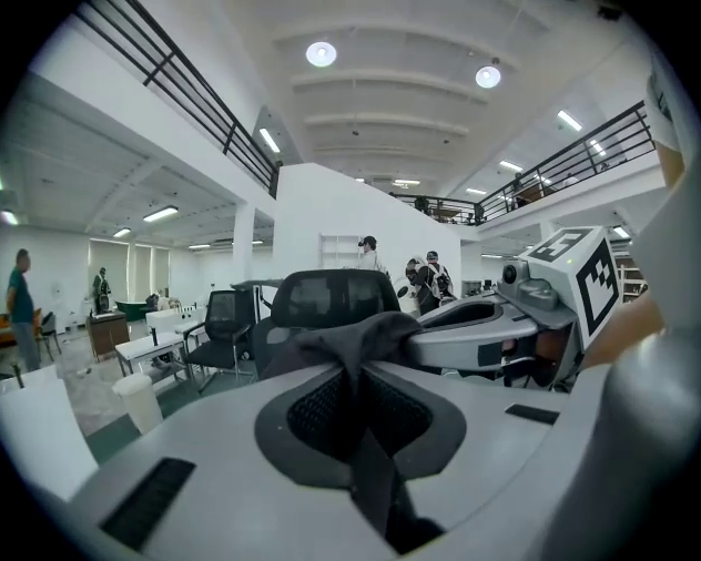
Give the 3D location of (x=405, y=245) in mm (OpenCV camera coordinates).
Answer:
(1068, -681, 3132)

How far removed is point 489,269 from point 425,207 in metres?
4.349

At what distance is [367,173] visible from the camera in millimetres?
6959

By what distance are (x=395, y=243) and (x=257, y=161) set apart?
126.19 inches

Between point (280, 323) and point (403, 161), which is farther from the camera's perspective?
point (403, 161)

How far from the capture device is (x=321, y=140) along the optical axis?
4.962 metres

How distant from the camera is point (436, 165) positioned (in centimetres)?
592.1

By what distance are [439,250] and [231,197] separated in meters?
3.850

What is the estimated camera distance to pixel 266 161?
2874 millimetres

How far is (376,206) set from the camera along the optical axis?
10.283 ft

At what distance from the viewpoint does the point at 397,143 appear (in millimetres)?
5011

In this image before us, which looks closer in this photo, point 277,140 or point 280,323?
point 280,323

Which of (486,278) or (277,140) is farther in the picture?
(486,278)

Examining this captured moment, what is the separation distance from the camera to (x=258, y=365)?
0.429 m

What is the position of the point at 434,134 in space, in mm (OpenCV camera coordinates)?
(2910, -5064, 4338)

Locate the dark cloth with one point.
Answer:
(353, 342)

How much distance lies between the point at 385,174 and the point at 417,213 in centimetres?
521.7

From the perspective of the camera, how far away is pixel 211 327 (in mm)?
1372
